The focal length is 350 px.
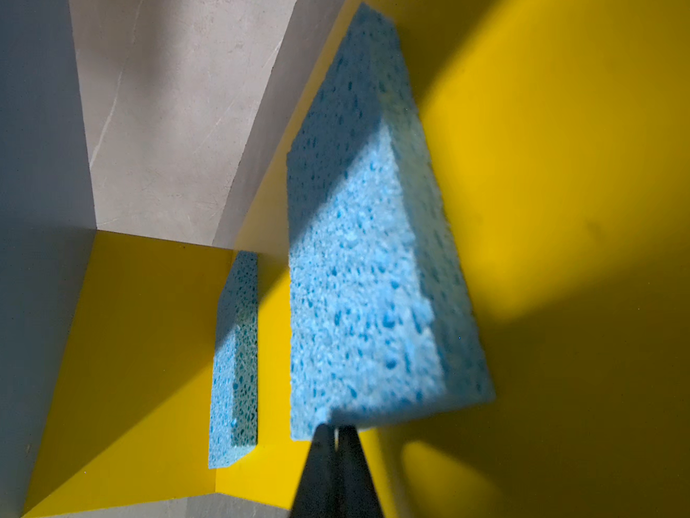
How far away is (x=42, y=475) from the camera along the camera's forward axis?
239 mm

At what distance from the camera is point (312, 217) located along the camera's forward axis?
0.417 ft

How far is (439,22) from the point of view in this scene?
10.0 cm

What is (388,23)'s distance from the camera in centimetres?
11.8

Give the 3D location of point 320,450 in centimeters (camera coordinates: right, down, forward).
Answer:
(-0.6, 4.1, 8.4)

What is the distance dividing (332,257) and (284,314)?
0.292 feet

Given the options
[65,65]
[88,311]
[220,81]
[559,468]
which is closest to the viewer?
[559,468]

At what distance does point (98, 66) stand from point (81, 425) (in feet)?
1.091

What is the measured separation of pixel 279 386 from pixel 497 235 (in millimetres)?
141

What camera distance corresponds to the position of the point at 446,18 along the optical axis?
97 mm

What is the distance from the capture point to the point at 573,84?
0.208 ft

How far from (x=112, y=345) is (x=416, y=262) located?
0.296 metres

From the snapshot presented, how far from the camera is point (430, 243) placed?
0.079 metres

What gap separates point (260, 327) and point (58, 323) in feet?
0.465

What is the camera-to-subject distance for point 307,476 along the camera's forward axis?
0.076 metres

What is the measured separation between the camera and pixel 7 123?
0.125 m

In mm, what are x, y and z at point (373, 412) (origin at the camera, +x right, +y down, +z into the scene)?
(6, 32, 82)

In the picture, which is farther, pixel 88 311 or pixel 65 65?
pixel 88 311

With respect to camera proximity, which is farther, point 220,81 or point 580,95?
point 220,81

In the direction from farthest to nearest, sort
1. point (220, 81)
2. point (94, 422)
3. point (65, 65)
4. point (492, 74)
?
point (220, 81), point (94, 422), point (65, 65), point (492, 74)

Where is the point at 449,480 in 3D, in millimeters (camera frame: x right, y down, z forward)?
(22, 45, 80)

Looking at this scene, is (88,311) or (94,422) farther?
(88,311)

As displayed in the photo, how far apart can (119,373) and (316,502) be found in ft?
0.900
